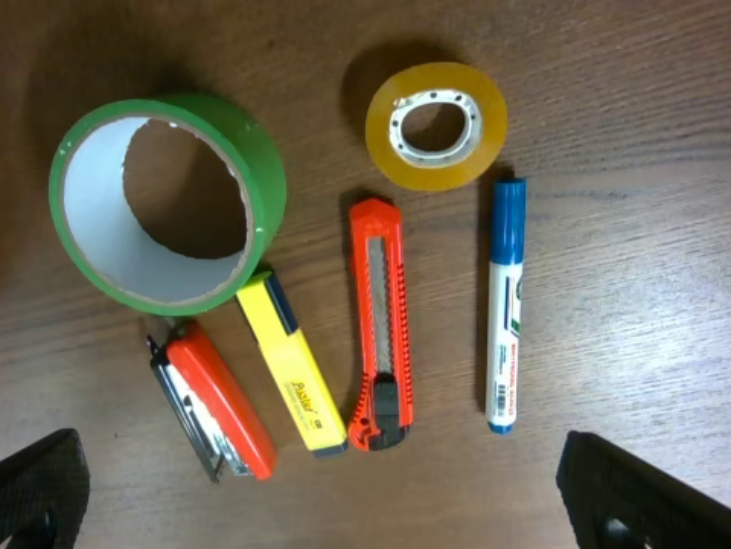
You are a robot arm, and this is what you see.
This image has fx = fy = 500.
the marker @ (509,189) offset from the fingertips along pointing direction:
141 millimeters
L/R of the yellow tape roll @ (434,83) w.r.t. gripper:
Right
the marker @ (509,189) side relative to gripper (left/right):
Right
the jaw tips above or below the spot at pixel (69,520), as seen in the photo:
Above
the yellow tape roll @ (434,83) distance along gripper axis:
139 millimeters
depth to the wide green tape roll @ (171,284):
229 millimeters
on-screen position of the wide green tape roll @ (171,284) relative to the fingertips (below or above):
Above
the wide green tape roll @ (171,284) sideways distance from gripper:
73 millimeters to the left
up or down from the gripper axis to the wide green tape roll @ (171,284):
Down
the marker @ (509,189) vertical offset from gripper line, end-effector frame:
14 millimeters up
